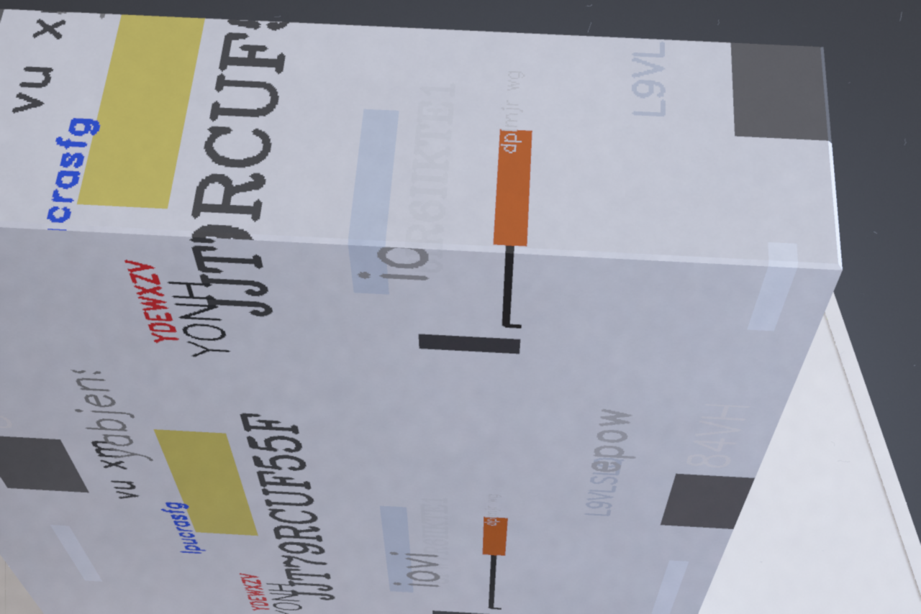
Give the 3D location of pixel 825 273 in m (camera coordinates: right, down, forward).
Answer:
(0.066, -0.006, 0.266)

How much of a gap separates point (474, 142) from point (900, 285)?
81.6 cm

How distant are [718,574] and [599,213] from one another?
0.303 meters

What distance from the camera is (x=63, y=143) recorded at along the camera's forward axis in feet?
0.914

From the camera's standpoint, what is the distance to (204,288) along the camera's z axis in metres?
0.284

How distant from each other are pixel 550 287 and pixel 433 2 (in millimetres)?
926

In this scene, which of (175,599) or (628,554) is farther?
(175,599)

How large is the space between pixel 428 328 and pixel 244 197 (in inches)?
1.83

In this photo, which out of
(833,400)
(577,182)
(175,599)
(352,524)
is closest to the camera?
(577,182)

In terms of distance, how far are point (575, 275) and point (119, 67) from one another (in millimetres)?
98

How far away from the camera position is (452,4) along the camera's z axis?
1.168 meters

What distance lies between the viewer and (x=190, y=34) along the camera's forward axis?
29.2 centimetres

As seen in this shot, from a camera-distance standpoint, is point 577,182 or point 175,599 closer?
point 577,182

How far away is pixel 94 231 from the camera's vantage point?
269 mm

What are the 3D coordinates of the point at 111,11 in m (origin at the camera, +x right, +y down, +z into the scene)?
(-0.277, -0.234, 1.165)

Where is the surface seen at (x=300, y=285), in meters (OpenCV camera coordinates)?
(-0.031, -0.004, 0.281)

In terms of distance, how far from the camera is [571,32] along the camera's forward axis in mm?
1153

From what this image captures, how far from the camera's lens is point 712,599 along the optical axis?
537 millimetres

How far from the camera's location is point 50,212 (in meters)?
0.271

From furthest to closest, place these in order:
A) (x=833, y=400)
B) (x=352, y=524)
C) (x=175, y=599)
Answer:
(x=833, y=400)
(x=175, y=599)
(x=352, y=524)

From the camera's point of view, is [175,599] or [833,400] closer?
[175,599]

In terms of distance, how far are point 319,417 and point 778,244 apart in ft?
0.378

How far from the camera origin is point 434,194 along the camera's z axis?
0.894ft
